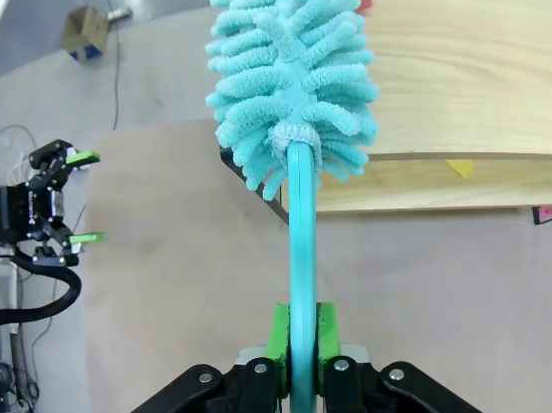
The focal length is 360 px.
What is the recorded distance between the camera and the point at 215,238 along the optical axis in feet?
1.869

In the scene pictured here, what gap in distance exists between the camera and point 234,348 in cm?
53.3

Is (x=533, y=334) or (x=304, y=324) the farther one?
(x=533, y=334)

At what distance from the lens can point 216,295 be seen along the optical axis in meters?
0.552

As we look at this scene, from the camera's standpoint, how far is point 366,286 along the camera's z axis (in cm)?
51.8

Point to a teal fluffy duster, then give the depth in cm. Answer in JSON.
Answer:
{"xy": [290, 81], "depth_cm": 12.7}

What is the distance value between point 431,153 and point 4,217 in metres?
0.435

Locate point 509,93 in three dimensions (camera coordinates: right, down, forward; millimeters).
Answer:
(155, -77, 199)

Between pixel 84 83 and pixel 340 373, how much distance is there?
214.5cm

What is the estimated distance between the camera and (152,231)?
1.935ft

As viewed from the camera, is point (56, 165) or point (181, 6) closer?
point (56, 165)

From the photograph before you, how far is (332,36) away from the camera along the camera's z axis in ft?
0.413

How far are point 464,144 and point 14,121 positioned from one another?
2472mm

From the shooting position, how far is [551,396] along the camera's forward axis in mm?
424

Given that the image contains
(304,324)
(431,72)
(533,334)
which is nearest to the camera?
(304,324)

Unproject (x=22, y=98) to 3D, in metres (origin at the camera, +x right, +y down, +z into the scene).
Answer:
(-1.638, -0.709, 1.866)

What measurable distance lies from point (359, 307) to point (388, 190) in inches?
8.43

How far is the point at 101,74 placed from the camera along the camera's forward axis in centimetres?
176.4
